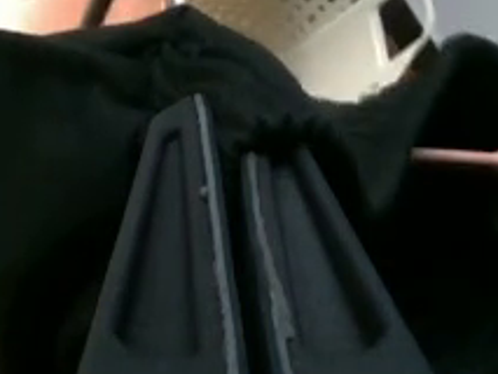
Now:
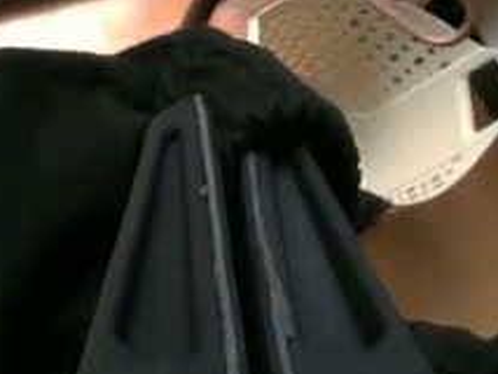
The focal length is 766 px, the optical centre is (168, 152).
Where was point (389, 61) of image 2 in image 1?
[303, 0]
